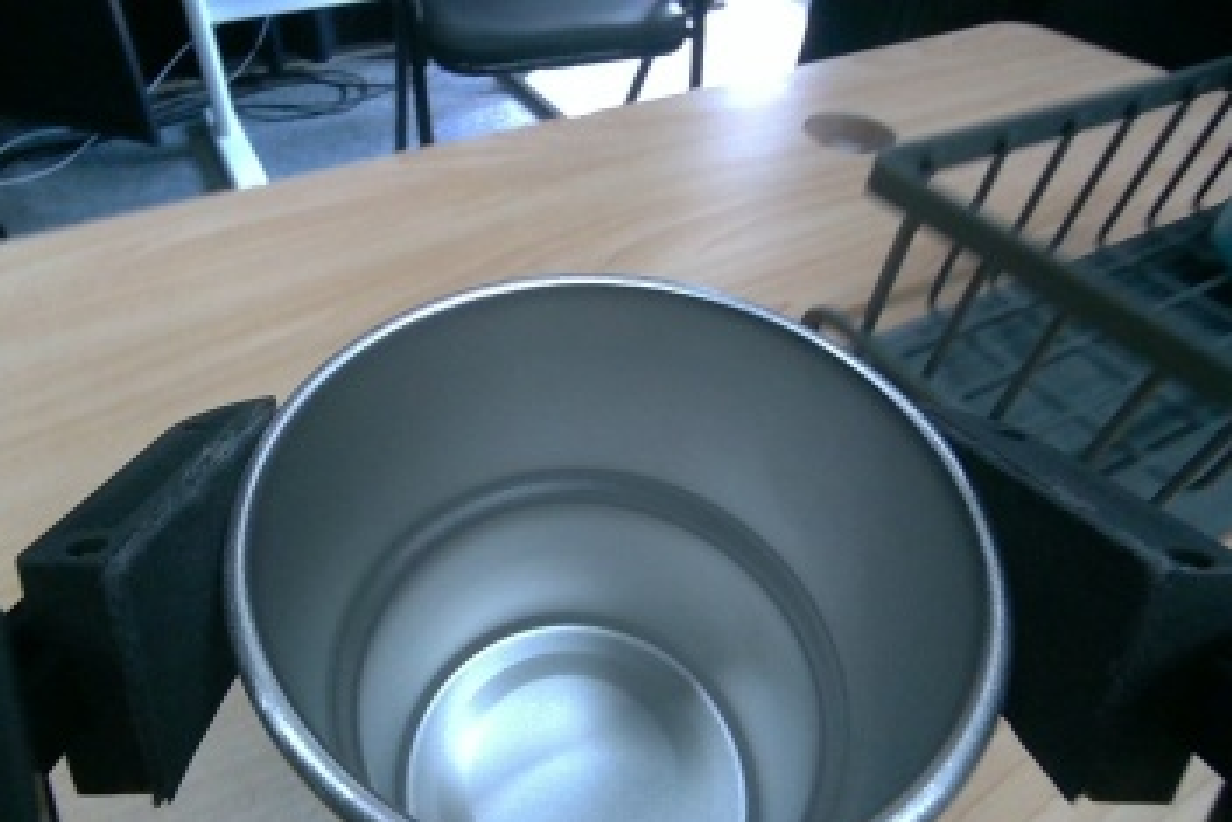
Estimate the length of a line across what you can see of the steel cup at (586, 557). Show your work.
Actual span ≈ 7.0 cm
Edge pixels: (229, 557), (995, 557)
Apparent span = 995 - 229 = 766 px
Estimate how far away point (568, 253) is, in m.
0.328
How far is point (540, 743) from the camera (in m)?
0.113
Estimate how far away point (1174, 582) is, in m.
0.060
